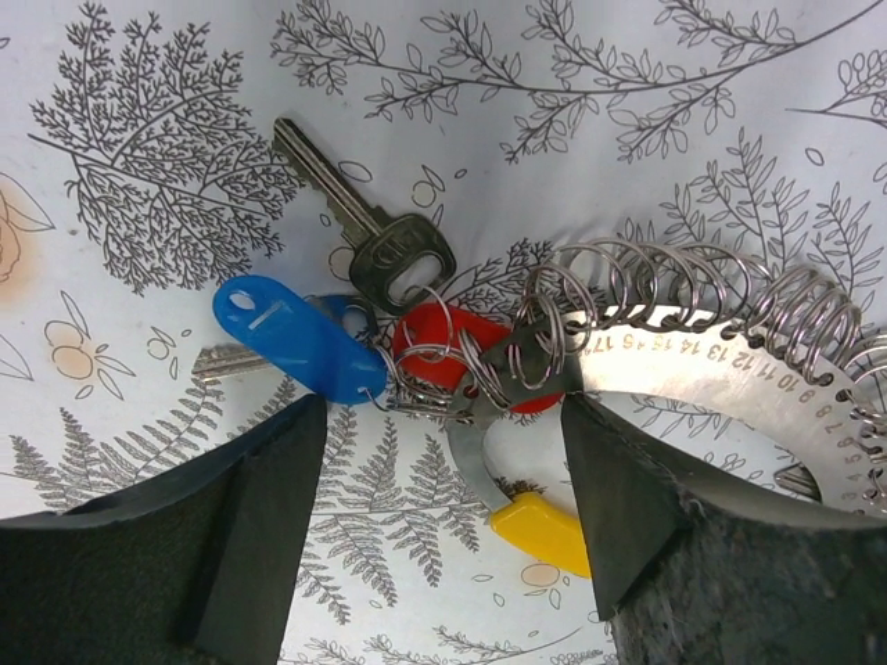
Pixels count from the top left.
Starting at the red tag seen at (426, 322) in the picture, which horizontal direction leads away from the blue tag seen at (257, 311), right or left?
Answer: right
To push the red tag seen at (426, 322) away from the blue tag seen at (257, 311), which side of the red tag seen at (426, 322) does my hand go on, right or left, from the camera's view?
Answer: left
